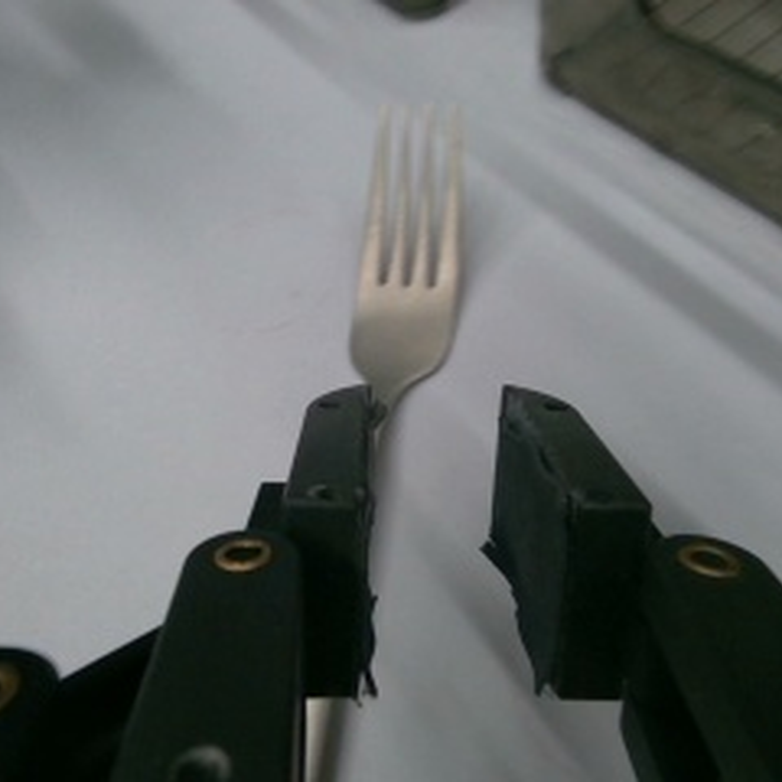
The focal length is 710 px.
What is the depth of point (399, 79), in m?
0.205
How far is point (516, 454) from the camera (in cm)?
8.9
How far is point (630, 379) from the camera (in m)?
0.146
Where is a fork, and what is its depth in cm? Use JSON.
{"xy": [408, 246], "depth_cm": 17.5}
